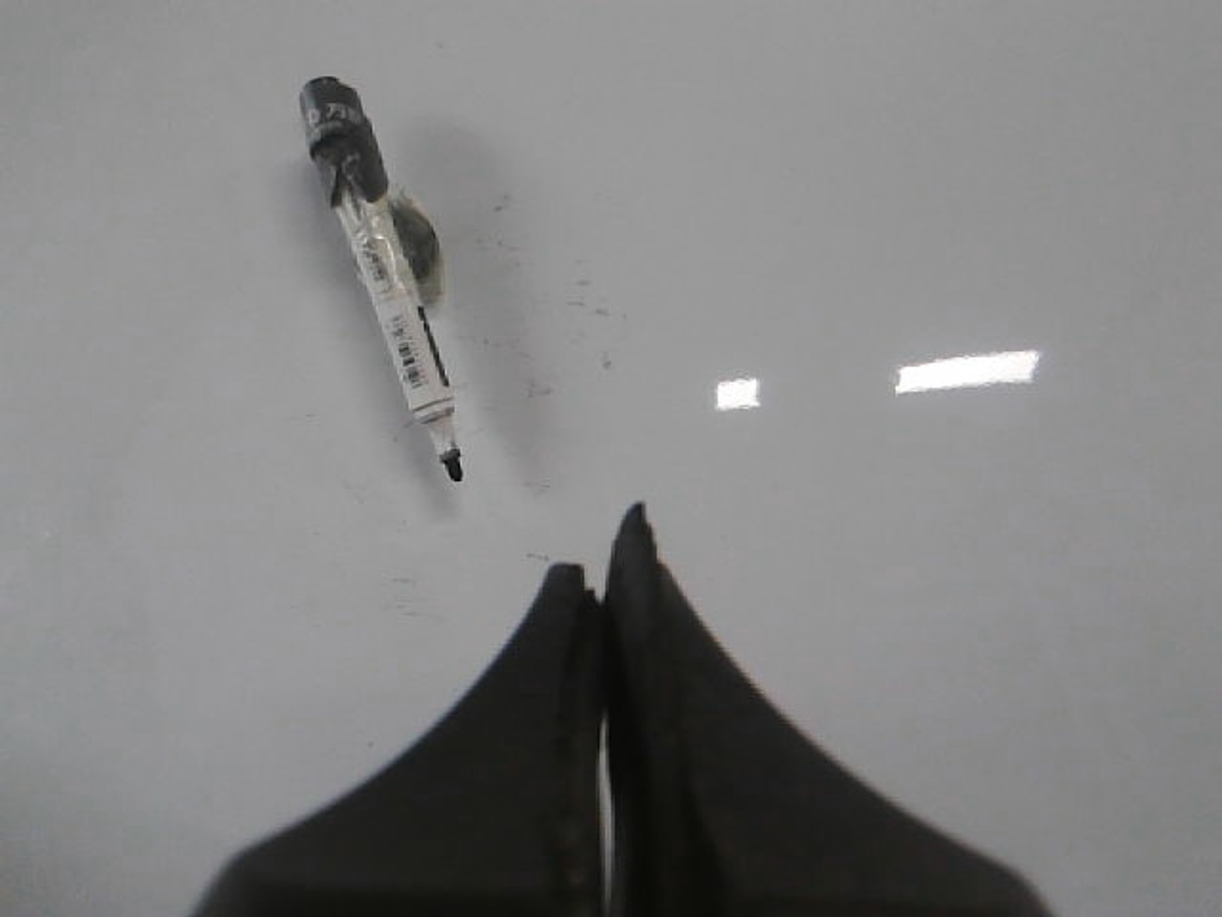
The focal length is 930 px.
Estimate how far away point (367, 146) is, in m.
0.308
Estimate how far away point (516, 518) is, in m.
0.325
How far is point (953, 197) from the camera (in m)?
0.324
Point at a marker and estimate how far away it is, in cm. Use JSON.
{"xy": [396, 258], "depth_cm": 30.8}
